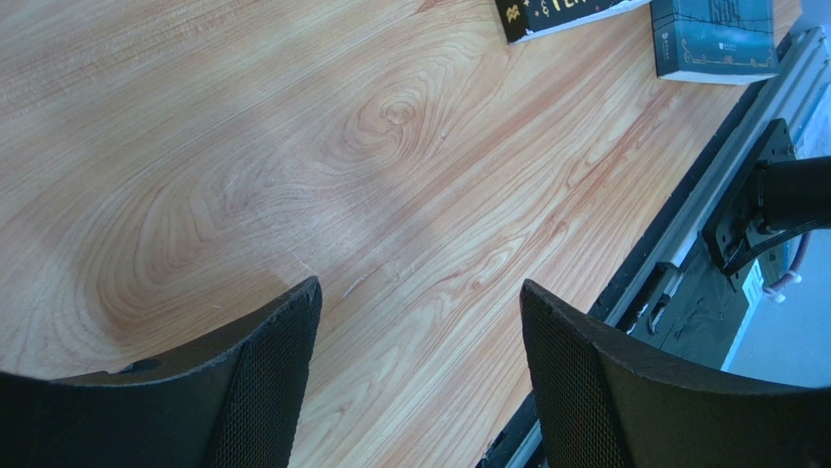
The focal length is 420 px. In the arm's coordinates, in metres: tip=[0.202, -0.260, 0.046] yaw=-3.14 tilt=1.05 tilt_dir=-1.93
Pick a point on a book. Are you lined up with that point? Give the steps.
Book: at (714, 33)
Spot straight below the gripper: (370, 286)
Gap right in the image ≈ 0.280 m
Gap up in the image ≈ 0.195 m
Image right, in the arm's axes = (cos(yaw), sin(yaw)) = (cos(-3.14), sin(-3.14)) = (-1.000, -0.002)
Image up, in the arm's axes = (-sin(yaw), cos(yaw)) = (0.002, -1.000)
Move = gap right × image right + gap up × image up = 0.280 × (-1.000, -0.002) + 0.195 × (0.002, -1.000) = (-0.280, -0.196) m
Target = tip + move = (0.202, -0.260) + (-0.280, -0.196) = (-0.078, -0.456) m
Length of the move = √((-0.280)² + (-0.196)²) = 0.342 m
Lined up (within 0.02 m)? 0.342 ≥ 0.02, so no
